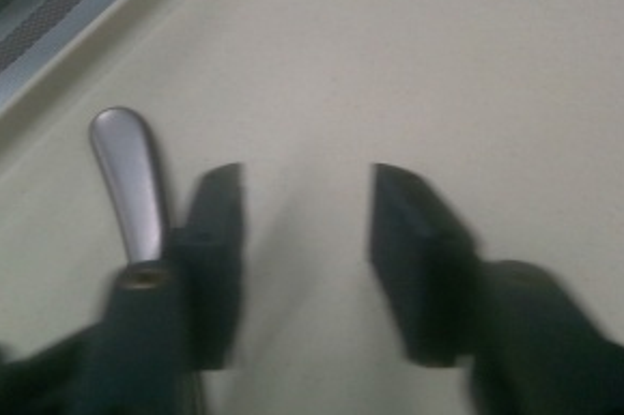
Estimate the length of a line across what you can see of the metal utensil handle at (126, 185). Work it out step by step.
Real span ≈ 1.6 cm
Edge pixels: (108, 191), (159, 175)
Apparent span = √((159 − 108)² + (191 − 175)²) = 53 px
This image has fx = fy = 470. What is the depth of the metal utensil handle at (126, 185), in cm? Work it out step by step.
Depth = focal length × real span / apparent span = 470 × 1.6 / 53 = 14.2 cm
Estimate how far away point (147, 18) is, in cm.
16.2
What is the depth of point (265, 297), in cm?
12.8
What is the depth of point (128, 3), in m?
0.16
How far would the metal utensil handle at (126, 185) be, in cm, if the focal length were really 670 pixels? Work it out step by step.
Depth = focal length × real span / apparent span = 670 × 1.6 / 53 = 20.2 cm
